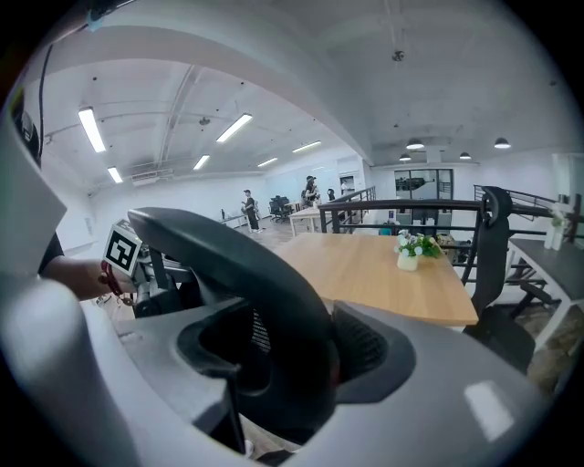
Q1. Range to the light wooden bench at (373, 274), in feet? Roughly is fine.
A1. 2 ft

Q2. Range to the surface at (295, 125), in feet? Roughly is fine.
A2. 13 ft

Q3. Range to the surface at (273, 163), in feet? Roughly is fine.
A3. 20 ft

Q4. Range to the surface at (280, 119), in feet? Roughly is fine.
A4. 12 ft

Q5. Range to the surface at (275, 123), in feet? Roughly is fine.
A5. 12 ft

